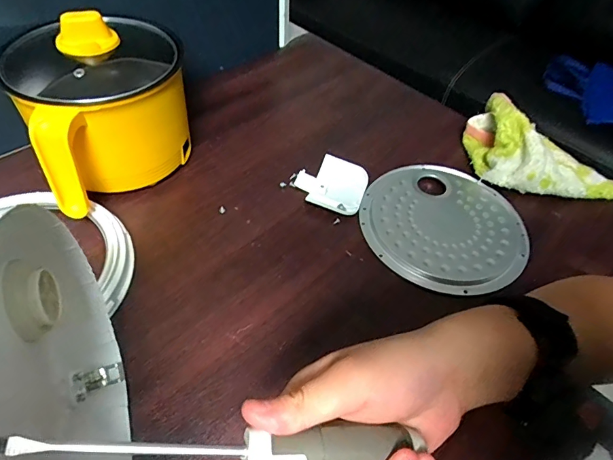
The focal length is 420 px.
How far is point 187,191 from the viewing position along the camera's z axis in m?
0.489

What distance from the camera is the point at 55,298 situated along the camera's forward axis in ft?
0.799

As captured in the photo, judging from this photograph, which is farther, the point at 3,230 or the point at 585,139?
the point at 585,139

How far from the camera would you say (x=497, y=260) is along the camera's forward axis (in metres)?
0.443

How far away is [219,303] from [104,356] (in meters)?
0.107

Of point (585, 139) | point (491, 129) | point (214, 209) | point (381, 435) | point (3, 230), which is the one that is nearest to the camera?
point (381, 435)

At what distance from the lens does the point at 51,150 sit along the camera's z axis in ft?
1.224

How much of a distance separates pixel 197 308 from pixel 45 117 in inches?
8.29

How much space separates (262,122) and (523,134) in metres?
0.331

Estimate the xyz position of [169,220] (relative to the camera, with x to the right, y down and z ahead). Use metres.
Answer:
(-0.149, -0.010, 0.461)

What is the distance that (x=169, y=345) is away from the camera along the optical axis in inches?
14.42

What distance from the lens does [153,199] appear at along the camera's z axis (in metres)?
0.476

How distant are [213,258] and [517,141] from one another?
384mm

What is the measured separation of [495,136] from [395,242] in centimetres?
21.3

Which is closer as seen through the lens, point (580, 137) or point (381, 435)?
point (381, 435)

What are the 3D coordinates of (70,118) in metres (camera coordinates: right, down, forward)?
(-0.205, -0.097, 0.369)

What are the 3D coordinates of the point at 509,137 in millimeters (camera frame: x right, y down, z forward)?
(247, -112, 517)

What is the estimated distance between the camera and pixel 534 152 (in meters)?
0.502

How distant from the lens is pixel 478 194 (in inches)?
20.01

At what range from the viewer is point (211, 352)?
366 millimetres

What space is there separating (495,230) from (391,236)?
4.73 inches

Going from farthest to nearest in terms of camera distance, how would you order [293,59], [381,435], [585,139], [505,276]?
[585,139]
[293,59]
[505,276]
[381,435]

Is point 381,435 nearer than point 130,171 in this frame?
Yes
